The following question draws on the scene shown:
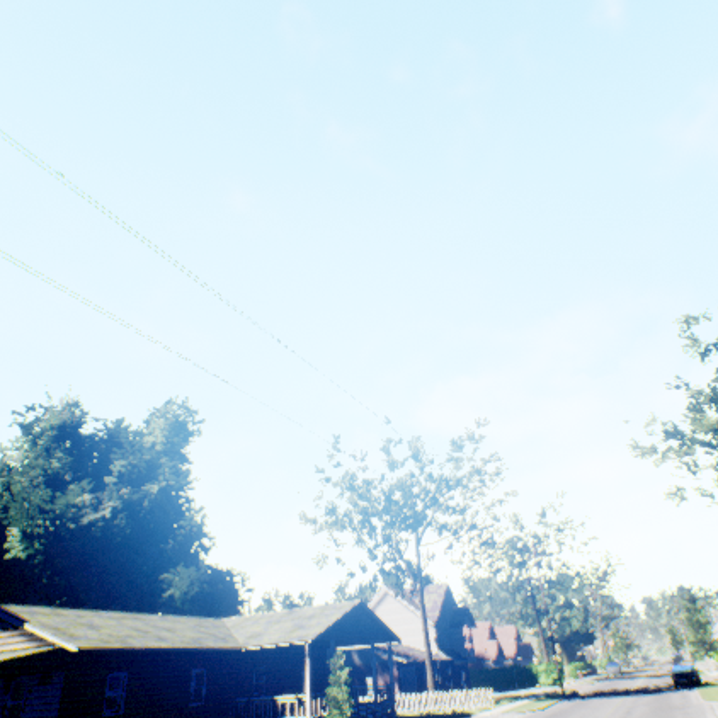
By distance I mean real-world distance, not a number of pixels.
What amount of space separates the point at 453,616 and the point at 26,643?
4835 centimetres

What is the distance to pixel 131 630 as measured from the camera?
84.7ft

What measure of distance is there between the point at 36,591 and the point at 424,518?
31.3 meters

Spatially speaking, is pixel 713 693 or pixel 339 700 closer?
pixel 339 700

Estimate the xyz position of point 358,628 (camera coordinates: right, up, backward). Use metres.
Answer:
(-0.02, -16.58, -32.15)

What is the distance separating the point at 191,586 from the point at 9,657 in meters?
49.9

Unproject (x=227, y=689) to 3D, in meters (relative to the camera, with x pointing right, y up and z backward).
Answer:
(-6.98, -17.79, -28.21)

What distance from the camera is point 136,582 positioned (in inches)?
1723

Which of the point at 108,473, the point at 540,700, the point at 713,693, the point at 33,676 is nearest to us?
the point at 33,676

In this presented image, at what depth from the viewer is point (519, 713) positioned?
30.0 m

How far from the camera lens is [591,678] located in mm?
67275

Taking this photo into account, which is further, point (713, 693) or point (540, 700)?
point (540, 700)

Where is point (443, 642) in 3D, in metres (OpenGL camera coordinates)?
(9.05, -30.67, -56.32)

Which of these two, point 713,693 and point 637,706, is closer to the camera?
point 637,706

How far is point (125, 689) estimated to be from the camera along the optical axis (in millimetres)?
23173

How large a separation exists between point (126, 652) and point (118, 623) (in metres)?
3.24

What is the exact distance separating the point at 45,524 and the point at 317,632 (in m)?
22.8

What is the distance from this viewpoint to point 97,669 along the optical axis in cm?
2243

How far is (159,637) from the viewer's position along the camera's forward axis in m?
25.7

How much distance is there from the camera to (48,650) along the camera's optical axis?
20953 millimetres

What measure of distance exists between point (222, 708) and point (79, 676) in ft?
29.5

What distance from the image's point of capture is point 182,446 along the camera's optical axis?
51331 mm

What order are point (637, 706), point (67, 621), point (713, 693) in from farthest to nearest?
point (713, 693) → point (637, 706) → point (67, 621)
